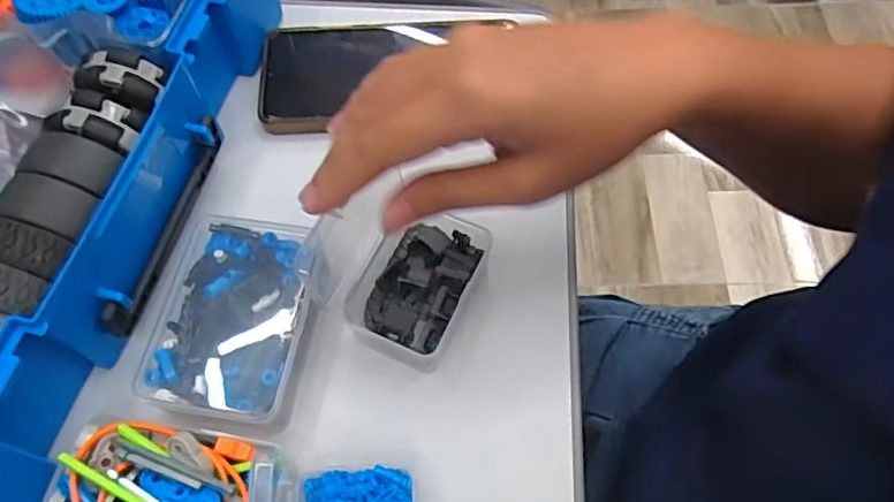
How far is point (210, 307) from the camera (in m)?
0.300
